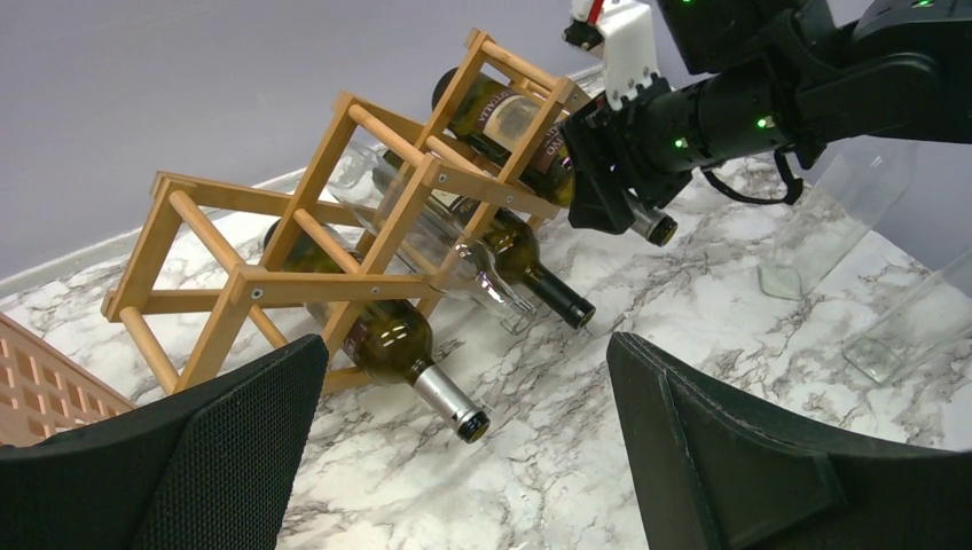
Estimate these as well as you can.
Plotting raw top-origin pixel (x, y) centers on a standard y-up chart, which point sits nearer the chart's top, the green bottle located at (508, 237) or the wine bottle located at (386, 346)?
the wine bottle
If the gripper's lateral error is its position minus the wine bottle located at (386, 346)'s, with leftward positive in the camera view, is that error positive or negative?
negative
